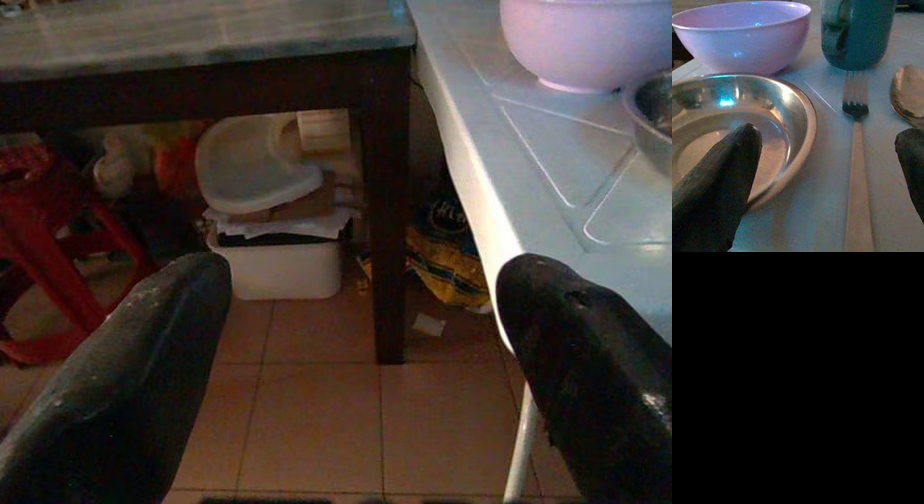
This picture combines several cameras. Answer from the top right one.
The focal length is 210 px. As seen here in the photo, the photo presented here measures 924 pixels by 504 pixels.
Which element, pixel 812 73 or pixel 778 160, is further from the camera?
pixel 812 73

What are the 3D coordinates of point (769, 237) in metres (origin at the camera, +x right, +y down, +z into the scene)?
(-0.013, 0.053, 0.102)

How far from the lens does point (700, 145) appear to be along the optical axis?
6.25 inches

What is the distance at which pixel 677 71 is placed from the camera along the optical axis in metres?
0.266

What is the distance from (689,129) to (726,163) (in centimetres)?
11.7

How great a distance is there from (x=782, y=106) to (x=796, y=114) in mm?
17

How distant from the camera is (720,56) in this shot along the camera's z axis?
18.2 centimetres

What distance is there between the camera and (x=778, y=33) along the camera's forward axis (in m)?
0.179

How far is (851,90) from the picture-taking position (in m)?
0.199

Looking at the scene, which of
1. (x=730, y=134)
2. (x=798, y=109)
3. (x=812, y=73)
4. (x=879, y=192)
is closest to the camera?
(x=730, y=134)

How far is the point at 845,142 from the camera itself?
0.148 metres

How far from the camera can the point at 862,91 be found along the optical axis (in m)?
0.195

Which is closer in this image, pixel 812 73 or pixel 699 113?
pixel 699 113

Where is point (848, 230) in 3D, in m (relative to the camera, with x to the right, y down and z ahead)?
(0.024, 0.050, 0.100)

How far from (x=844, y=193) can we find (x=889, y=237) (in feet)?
0.098

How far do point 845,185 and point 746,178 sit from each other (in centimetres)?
6.1

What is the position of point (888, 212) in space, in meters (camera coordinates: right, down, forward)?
(0.045, 0.044, 0.104)

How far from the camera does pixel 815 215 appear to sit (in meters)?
0.108

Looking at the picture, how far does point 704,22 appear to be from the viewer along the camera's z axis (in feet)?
0.796

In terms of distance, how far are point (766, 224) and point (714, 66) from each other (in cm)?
14.5

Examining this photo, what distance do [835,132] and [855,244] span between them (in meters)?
0.079

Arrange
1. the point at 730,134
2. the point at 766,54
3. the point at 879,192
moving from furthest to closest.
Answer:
the point at 766,54
the point at 879,192
the point at 730,134

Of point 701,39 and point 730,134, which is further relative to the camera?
point 701,39
